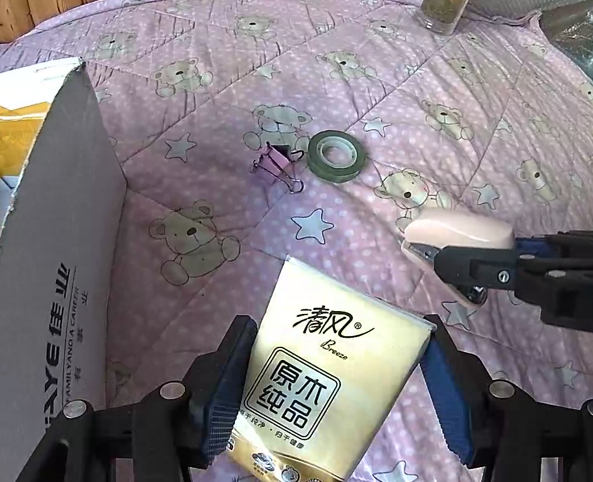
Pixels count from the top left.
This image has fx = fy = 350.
Locate a tissue pack and estimate the distance from the camera (centimeters). column 320, row 392, 9.5 cm
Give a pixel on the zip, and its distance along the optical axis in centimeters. not in frame
Point to the purple binder clip, then give the depth in centimeters. column 277, row 168, 25.5 cm
In this picture, how far from the camera is the point at column 569, row 235? Measure in centimeters. Digits only. 15.1
